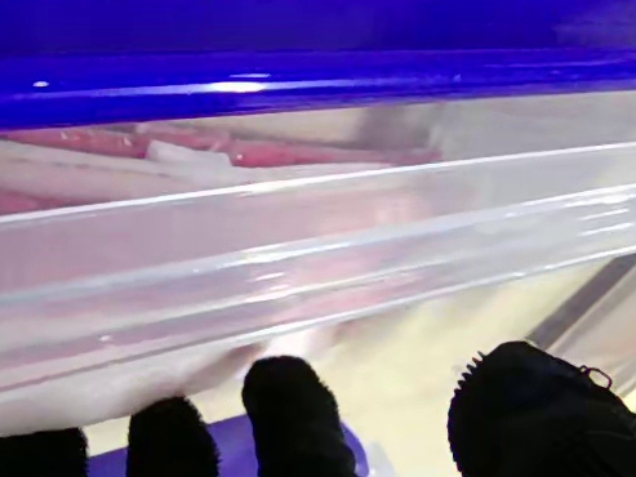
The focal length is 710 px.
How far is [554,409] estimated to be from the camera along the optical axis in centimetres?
7.4

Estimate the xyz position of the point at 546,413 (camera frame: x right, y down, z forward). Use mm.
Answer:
(24, 18, 74)

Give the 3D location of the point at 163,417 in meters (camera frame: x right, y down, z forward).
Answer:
(-0.026, 0.030, 0.116)

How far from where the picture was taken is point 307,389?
12.0cm

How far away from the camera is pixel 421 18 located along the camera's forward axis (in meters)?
0.114

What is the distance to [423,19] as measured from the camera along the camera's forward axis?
0.114 meters

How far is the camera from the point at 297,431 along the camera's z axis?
0.114 m

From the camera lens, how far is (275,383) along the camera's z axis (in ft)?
0.396

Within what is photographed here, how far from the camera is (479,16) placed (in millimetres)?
119

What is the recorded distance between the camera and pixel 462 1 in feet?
0.379

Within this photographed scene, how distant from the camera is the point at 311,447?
0.112m
